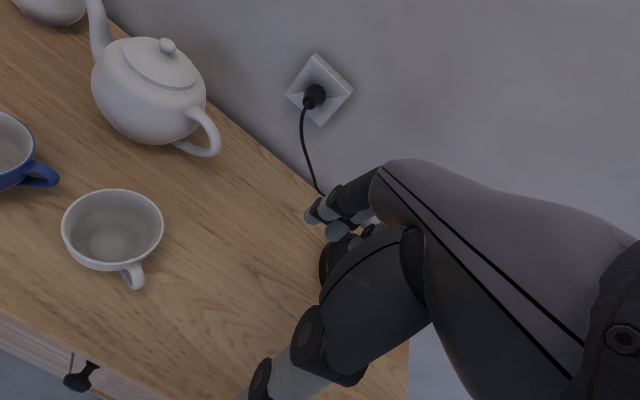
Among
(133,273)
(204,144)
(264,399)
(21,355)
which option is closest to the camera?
(264,399)

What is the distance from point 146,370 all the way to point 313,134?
0.430 metres

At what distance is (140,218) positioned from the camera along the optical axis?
345 millimetres

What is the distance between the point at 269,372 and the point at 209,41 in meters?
0.541

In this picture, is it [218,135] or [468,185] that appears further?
[218,135]

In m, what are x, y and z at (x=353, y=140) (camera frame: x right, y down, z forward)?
(0.063, -0.111, 0.528)

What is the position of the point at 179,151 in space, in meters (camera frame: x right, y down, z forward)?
(-0.228, -0.079, 0.456)

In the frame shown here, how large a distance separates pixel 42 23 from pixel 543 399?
654mm

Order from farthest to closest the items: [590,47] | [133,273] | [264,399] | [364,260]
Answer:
[590,47]
[133,273]
[264,399]
[364,260]

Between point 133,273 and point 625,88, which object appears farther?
point 625,88

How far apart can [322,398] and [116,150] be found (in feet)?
1.490

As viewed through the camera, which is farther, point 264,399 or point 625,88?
point 625,88

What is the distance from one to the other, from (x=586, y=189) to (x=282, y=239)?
0.509 meters

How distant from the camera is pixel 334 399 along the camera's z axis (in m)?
0.407

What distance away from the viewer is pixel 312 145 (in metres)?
0.561

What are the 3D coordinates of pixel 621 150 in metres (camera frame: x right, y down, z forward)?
(0.440, -0.072, 0.411)

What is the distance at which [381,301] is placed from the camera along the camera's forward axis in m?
0.074

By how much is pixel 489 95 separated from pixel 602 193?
255mm

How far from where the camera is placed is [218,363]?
34.3cm

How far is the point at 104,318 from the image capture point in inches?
11.82

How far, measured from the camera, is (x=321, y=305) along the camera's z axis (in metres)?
0.088

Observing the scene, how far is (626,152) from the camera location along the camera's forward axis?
1.347ft

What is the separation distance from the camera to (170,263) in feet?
1.200
